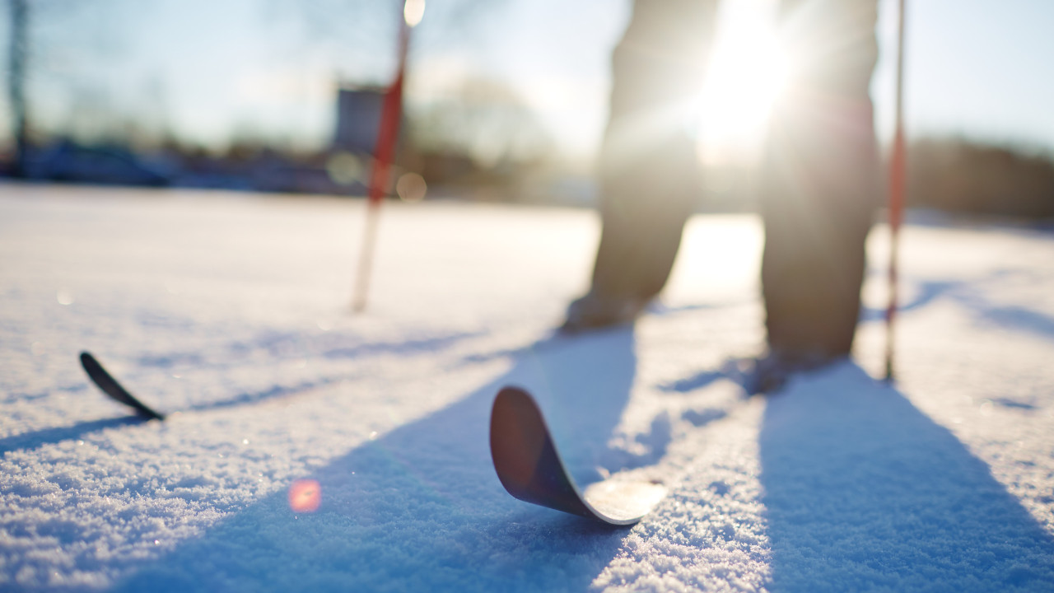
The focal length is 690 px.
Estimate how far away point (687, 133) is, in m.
1.48
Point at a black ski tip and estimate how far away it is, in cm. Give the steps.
Pixel: (115, 387)
Endpoints: (80, 359), (164, 419)
Size in pixels = √((164 - 80)² + (419 - 359)²) = 103 px
Physical size ≈ 11.0 cm
Distance from the camera = focal length × physical size / size in pixels = 690 × 11.0 / 103 = 73.7 cm
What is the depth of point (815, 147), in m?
1.06
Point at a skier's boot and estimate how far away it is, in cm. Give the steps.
Pixel: (782, 370)
Endpoints: (742, 380), (846, 355)
Size in pixels = √((846 - 742)² + (380 - 355)²) = 107 px
Physical size ≈ 16.8 cm
Distance from the camera = focal length × physical size / size in pixels = 690 × 16.8 / 107 = 108.3 cm
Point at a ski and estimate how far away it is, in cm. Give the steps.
Pixel: (549, 473)
Endpoints: (490, 424), (636, 521)
Size in pixels = √((636 - 490)² + (521 - 424)²) = 175 px
Physical size ≈ 14.0 cm
Distance from the camera = focal length × physical size / size in pixels = 690 × 14.0 / 175 = 55.2 cm
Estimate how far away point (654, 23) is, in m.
1.40
